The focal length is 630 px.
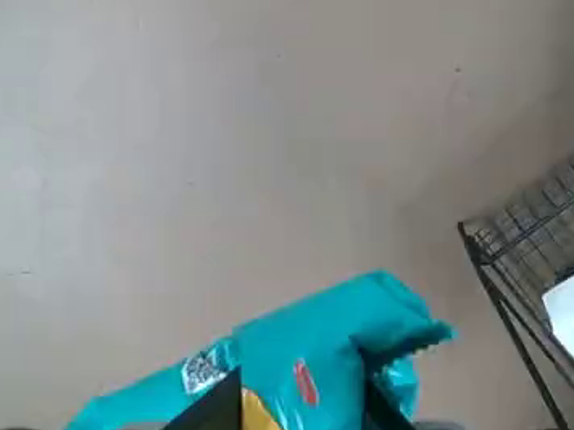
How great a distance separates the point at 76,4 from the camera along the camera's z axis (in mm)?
409

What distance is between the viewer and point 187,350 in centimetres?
49.4

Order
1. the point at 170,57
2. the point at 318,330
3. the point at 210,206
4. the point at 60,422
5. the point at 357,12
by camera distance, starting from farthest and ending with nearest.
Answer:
the point at 60,422 → the point at 210,206 → the point at 170,57 → the point at 357,12 → the point at 318,330

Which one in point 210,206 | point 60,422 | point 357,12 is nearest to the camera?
point 357,12

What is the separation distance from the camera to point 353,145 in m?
0.419

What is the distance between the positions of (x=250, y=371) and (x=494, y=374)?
0.371 meters

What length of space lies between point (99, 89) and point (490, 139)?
26.6cm

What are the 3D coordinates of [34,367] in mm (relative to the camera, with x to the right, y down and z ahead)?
(-197, 119, 518)

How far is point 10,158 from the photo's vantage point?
17.90 inches

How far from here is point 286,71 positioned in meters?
0.407

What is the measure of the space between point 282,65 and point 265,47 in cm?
1.6

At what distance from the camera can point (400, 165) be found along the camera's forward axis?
42.0cm

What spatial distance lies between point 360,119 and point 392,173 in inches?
1.70

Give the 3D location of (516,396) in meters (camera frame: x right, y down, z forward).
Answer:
(0.175, 0.138, 0.472)

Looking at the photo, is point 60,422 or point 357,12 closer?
point 357,12

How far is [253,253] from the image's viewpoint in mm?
458

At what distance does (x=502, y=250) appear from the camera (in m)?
0.423

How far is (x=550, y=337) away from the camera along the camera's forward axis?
44.3 centimetres

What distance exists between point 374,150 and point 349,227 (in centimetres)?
5.9

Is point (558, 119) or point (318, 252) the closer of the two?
point (558, 119)

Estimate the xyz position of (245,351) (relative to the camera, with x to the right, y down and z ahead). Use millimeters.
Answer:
(-9, 32, 150)

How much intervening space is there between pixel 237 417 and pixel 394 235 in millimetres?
312

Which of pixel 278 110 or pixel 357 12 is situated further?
pixel 278 110
